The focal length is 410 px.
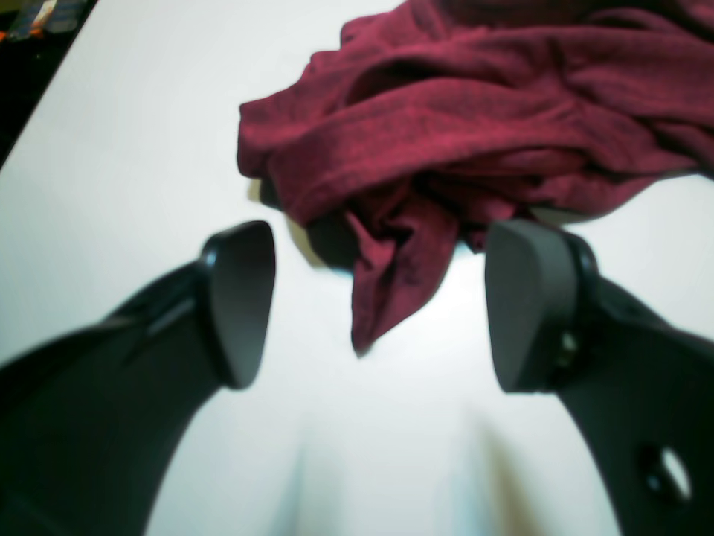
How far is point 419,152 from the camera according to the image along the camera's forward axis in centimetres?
16.6

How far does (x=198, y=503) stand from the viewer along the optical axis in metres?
0.179

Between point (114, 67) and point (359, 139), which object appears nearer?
point (359, 139)

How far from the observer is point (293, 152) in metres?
0.192

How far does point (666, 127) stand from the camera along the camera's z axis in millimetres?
193

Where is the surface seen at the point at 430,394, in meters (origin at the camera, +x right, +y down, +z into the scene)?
(0.033, 0.056, 0.177)

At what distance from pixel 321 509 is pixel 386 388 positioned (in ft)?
0.183

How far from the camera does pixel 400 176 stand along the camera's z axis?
0.168 m

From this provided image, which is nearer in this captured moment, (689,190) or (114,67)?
(689,190)

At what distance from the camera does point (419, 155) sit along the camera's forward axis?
0.165m

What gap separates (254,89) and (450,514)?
0.275 meters

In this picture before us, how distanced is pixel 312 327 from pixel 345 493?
2.94 inches

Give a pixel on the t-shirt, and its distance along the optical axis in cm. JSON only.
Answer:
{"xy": [495, 112], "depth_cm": 17.5}

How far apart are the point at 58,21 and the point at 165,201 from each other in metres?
0.806

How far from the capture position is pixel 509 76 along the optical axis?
18.7 centimetres

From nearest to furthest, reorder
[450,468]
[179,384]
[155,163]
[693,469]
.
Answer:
[693,469]
[179,384]
[450,468]
[155,163]

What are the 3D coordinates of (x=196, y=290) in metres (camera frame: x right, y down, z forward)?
(-0.030, 0.004, 0.079)

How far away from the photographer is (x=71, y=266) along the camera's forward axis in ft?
0.822
